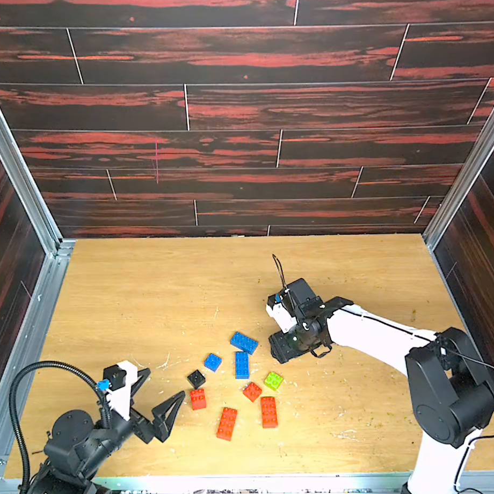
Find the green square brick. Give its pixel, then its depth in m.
(273, 380), 0.924 m
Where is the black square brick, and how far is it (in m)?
(196, 378), 0.924 m
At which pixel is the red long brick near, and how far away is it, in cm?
(224, 430), 85.0 cm
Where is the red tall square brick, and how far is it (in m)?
(199, 397), 0.879 m
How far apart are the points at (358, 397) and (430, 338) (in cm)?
43.0
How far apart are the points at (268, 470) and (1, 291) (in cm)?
76.7
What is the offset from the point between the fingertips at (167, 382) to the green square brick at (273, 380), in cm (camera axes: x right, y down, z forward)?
22.1, 4.2, 18.3
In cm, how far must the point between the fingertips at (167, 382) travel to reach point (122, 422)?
11.5
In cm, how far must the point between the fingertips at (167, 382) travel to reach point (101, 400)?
14.2
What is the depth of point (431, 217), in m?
1.202
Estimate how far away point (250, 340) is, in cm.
99.0
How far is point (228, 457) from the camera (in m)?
0.840
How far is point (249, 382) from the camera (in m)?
0.931
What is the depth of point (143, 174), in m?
1.060
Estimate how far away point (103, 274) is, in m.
1.162
